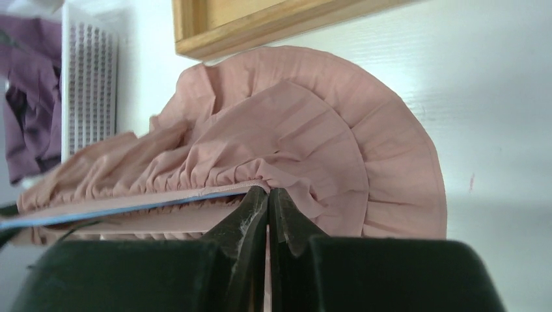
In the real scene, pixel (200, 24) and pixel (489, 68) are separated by 34.0 centimetres, point to point.
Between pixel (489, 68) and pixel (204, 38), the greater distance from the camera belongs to pixel (204, 38).
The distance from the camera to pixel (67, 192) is 26.7 centimetres.
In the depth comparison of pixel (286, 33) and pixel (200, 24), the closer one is pixel (286, 33).
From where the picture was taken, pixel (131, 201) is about 24.3 centimetres away.
